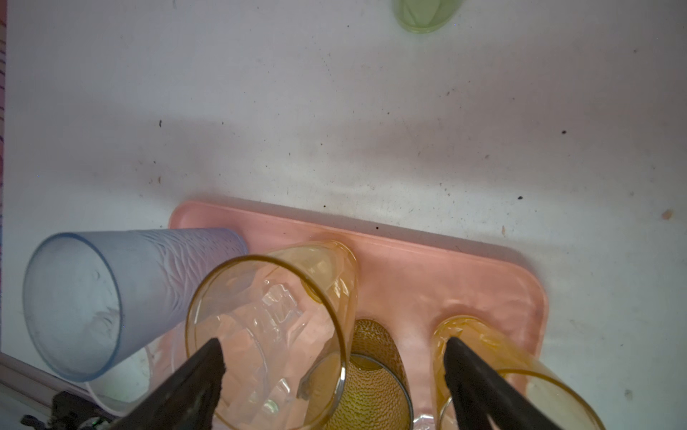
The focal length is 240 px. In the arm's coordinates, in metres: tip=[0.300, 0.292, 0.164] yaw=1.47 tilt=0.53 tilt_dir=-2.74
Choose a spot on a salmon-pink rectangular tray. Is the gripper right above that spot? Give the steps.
Salmon-pink rectangular tray: pixel (420, 284)
Spot straight below the gripper: (333, 337)
Error right in the picture ≈ 0.050 m
Error up in the picture ≈ -0.013 m (measured parallel to the ground, though from here the point appears above the landing spot)
Picture right, in the arm's axes = (cos(yaw), sin(yaw)) = (cos(1.47), sin(1.47)) = (0.101, 0.995)
Picture up, in the arm's axes = (-sin(yaw), cos(yaw)) = (-0.995, 0.101)
Move = error right × picture right + error up × picture up = 0.050 × (0.101, 0.995) + (-0.013) × (-0.995, 0.101) = (0.018, 0.048) m
Goal = tip + move = (0.300, 0.292) + (0.018, 0.048) = (0.318, 0.340) m
Distance to move = √(0.018² + 0.048²) = 0.051 m
Lined up (within 0.02 m)? 0.051 ≥ 0.02, so no
